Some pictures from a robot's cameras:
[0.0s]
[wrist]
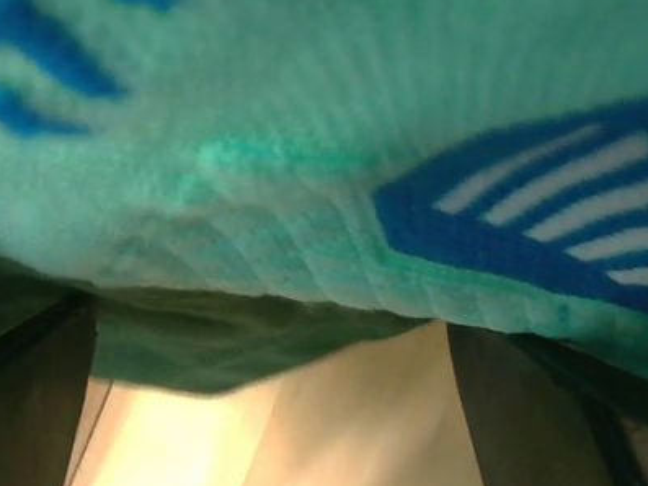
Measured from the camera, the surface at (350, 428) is 18 cm away.
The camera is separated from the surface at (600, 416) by 8 cm.
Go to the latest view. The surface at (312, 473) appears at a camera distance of 18 cm.
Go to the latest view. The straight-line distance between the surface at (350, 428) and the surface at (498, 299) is 9 cm.
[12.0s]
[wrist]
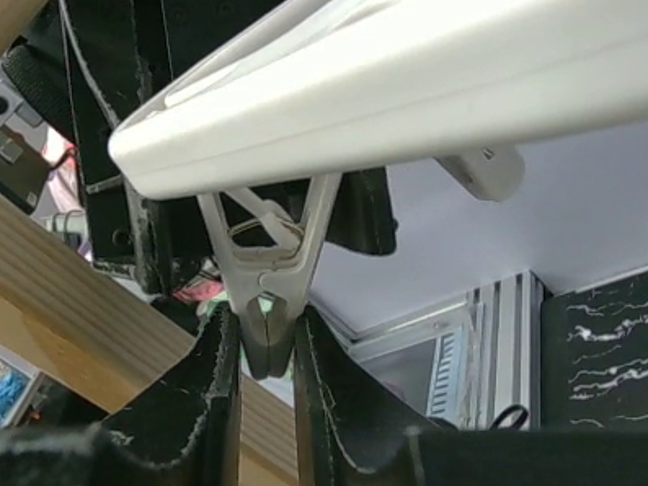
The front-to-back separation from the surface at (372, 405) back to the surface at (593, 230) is 63 cm.
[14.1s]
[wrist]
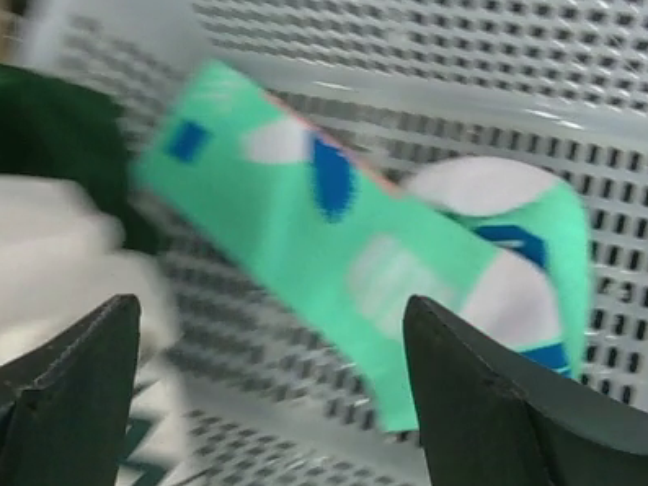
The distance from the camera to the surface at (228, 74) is 36 cm.
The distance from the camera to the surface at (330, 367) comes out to 34 cm.
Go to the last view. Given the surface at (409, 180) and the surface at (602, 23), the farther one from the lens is the surface at (409, 180).
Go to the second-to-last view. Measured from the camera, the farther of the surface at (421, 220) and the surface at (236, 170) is the surface at (421, 220).
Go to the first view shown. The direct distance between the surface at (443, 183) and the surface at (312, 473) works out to 12 cm.
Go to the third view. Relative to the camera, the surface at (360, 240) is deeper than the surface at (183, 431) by 10 cm.
